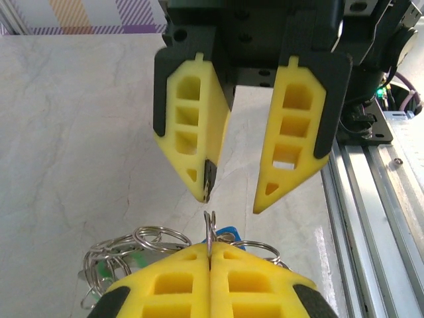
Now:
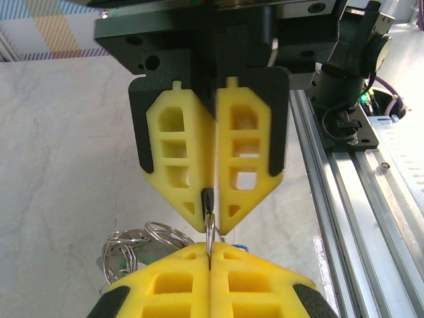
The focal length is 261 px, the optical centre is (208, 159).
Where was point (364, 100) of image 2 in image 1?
[380, 94]
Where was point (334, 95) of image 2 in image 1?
[351, 87]
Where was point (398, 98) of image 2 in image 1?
[415, 94]
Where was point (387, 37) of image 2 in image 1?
[413, 30]
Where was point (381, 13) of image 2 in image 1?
[412, 3]
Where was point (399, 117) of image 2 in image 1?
[415, 113]
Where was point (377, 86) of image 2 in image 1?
[395, 81]
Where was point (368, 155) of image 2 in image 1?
[381, 150]
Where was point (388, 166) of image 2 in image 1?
[401, 162]
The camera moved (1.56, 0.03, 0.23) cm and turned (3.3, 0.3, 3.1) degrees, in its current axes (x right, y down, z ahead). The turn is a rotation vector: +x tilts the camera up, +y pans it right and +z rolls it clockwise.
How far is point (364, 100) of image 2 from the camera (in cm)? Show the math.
Same point in image 1: (380, 94)
Lens distortion: small
Corrected for the turn = (380, 94) rotated by (-3.3, -0.3, -3.1) degrees = (372, 101)
Disparity in x = 372 − 364 = 8 px, too small to triangulate
Depth ≈ 41.7 cm
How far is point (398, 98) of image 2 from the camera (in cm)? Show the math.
Same point in image 1: (415, 94)
Lens distortion: small
Corrected for the turn = (415, 94) rotated by (-3.3, -0.3, -3.1) degrees = (407, 99)
Disparity in x = 407 − 398 = 9 px, too small to triangulate
Depth ≈ 40.1 cm
